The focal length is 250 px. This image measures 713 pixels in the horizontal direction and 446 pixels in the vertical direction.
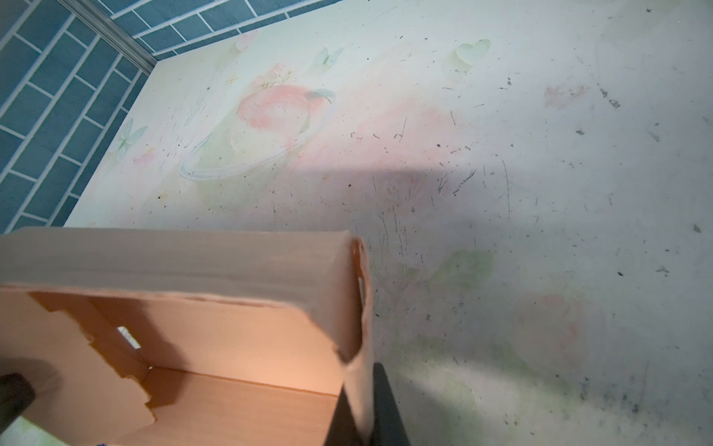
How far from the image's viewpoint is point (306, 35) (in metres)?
0.401

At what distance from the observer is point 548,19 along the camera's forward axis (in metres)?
0.246

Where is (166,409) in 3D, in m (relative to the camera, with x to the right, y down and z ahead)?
(-0.114, 0.095, 0.145)

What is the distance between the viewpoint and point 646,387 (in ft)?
0.461

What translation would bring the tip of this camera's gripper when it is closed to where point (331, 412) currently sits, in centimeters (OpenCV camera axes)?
(-1.6, 4.0, 4.1)

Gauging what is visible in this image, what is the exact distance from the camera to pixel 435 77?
10.79 inches

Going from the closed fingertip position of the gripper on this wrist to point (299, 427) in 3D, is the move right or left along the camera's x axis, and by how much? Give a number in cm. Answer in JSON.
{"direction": "left", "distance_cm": 3.3}

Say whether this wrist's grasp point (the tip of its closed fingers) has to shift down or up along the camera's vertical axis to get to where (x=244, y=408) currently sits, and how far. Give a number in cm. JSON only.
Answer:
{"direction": "down", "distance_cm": 4.2}

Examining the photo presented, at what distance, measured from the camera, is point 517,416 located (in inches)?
6.15

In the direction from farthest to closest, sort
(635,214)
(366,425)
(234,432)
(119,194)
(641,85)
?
(119,194) → (641,85) → (635,214) → (234,432) → (366,425)

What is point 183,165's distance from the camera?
0.406m

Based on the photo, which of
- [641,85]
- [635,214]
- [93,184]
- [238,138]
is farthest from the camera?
[93,184]

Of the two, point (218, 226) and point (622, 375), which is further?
point (218, 226)

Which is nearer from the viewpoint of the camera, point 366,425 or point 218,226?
point 366,425

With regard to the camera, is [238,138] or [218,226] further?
[238,138]

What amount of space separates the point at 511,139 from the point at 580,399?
0.598ft

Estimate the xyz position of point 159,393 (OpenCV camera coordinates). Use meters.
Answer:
(-0.122, 0.089, 0.149)

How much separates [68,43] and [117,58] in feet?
0.251

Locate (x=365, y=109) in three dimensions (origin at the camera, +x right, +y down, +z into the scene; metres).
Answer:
(0.004, -0.137, 0.296)

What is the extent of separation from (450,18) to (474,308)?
1.018 feet

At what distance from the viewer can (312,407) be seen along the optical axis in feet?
0.454

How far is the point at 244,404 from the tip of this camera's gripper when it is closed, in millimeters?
93

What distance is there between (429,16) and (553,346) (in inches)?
13.91

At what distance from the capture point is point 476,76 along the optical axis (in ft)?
0.834

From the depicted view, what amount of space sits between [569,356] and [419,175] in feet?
0.545

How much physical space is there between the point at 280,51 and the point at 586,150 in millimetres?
438

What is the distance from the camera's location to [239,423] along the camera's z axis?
0.454ft
